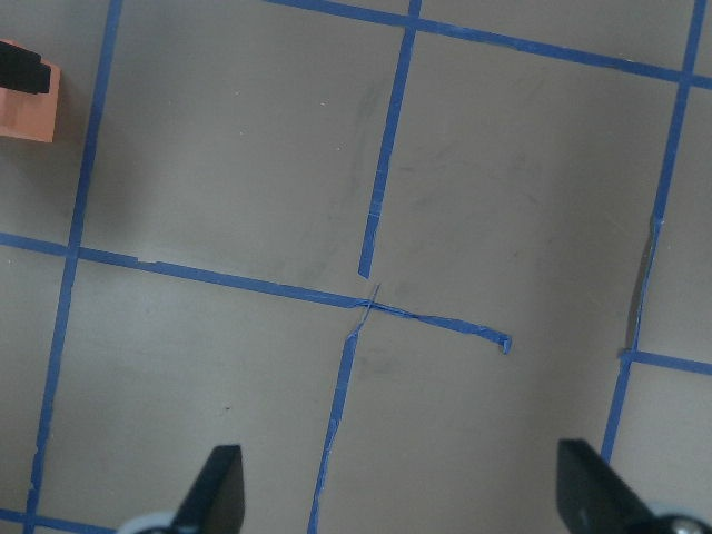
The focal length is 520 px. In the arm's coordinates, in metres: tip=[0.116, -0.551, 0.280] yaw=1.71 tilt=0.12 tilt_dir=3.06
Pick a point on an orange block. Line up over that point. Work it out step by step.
Orange block: pixel (28, 116)
Going straight down, the gripper lands at: (367, 339)
Offset right in the picture ≈ -0.263 m
Offset up in the picture ≈ 0.186 m
Picture right, in the arm's axes = (cos(yaw), sin(yaw)) = (cos(1.71), sin(1.71)) = (-0.139, 0.990)
Picture up, in the arm's axes = (-sin(yaw), cos(yaw)) = (-0.990, -0.139)
Move = offset right × picture right + offset up × picture up = -0.263 × (-0.139, 0.990) + 0.186 × (-0.990, -0.139) = (-0.148, -0.286) m
Goal = tip + move = (0.116, -0.551) + (-0.148, -0.286) = (-0.032, -0.837) m
Length of the move = √((-0.148)² + (-0.286)²) = 0.322 m
Lined up before the move (within 0.02 m)? 0.322 ≥ 0.02, so no
